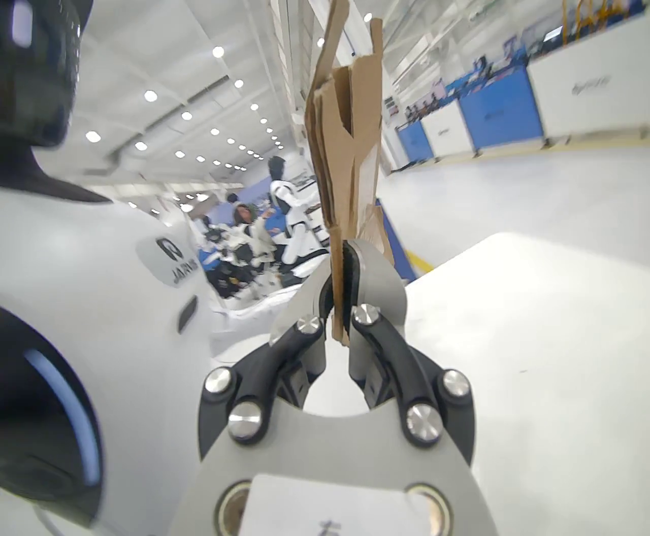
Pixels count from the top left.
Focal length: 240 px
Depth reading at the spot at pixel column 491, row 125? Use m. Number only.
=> 3.91
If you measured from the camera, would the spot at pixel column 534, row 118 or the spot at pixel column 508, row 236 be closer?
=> spot at pixel column 508, row 236
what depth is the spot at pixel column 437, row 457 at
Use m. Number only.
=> 0.05
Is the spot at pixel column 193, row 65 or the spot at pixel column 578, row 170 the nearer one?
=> spot at pixel column 578, row 170
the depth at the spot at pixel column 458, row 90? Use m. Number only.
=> 4.24
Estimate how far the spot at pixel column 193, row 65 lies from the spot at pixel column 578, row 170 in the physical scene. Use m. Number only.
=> 6.17
